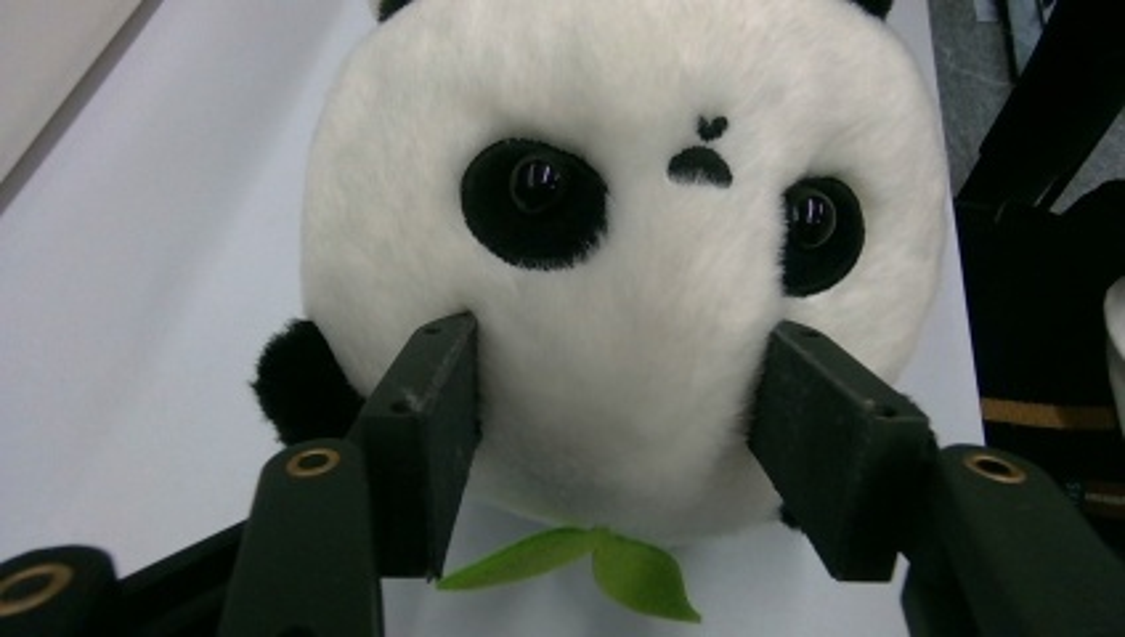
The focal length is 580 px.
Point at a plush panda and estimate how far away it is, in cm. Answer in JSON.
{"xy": [635, 176], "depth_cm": 8.8}
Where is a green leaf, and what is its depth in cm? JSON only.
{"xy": [638, 577], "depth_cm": 14.0}
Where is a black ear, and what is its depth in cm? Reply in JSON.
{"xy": [311, 402], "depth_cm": 10.4}
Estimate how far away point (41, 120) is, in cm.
21.8
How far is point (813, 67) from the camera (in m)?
0.085
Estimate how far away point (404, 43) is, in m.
0.093
